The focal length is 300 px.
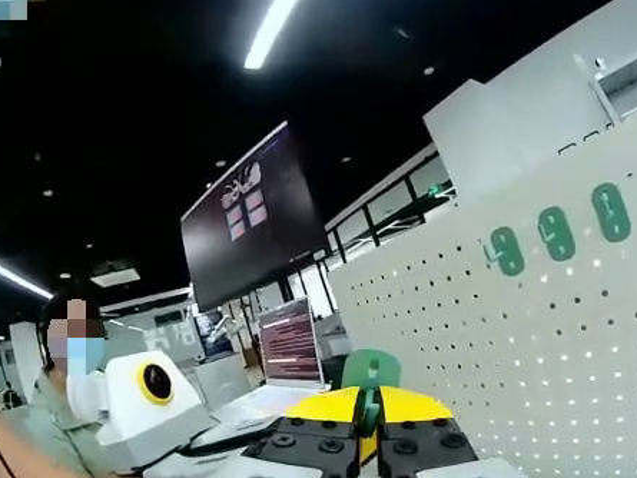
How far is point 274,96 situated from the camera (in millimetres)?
2382

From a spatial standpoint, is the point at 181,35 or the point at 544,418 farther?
the point at 181,35

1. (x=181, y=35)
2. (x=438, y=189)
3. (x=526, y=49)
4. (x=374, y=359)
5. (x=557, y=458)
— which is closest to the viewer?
(x=374, y=359)

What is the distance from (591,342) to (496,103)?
2889mm

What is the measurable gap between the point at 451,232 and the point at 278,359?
2.455 ft

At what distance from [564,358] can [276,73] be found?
2486 mm

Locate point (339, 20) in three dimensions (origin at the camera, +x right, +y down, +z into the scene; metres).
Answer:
(0.090, -1.562, 1.760)

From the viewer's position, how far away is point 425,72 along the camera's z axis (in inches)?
92.59

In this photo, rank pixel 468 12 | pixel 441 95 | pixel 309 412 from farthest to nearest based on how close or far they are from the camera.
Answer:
1. pixel 441 95
2. pixel 468 12
3. pixel 309 412

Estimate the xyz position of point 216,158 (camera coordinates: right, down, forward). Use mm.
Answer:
(-1047, -812, 2889)

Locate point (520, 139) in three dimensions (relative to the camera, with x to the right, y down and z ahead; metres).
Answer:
(1.759, -0.917, 2.161)

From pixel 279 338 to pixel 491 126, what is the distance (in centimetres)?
257.8

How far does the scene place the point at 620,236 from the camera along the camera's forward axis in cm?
13.7

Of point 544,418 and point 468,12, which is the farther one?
point 468,12

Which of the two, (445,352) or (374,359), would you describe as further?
(445,352)

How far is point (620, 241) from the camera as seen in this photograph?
0.137m

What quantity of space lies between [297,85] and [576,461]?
2.694m

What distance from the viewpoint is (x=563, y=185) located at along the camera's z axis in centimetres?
17.5

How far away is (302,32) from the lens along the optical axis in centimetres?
181.2

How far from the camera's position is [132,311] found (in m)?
5.023

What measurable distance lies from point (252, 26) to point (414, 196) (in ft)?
9.871

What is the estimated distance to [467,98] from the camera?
97.02 inches

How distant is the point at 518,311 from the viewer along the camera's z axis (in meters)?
0.224
